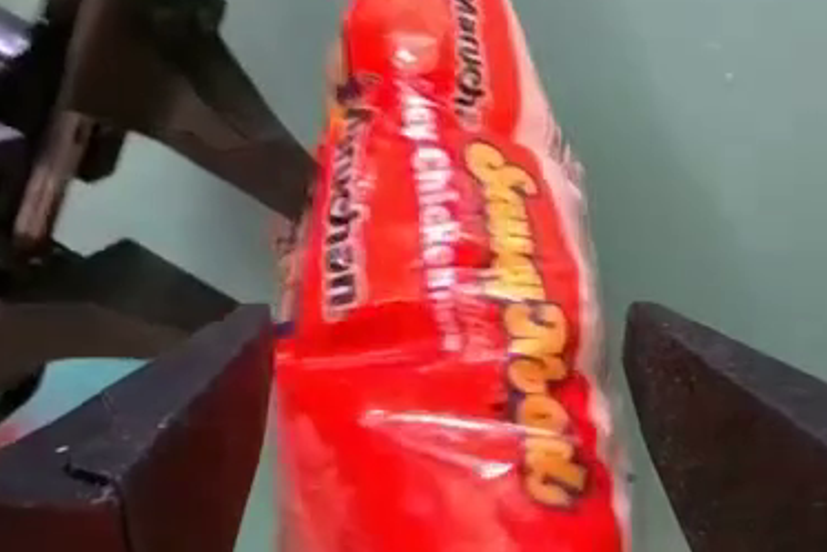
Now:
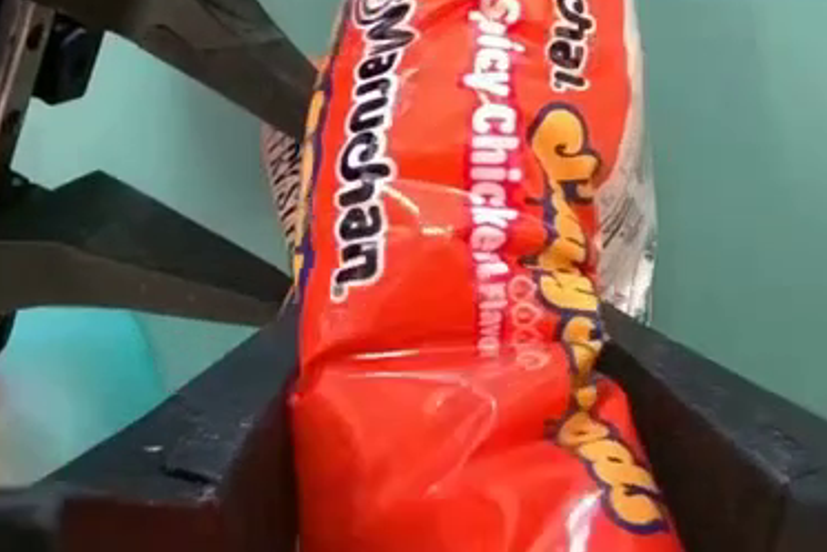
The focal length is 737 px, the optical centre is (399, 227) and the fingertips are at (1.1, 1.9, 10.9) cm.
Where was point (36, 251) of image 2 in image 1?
[74, 311]
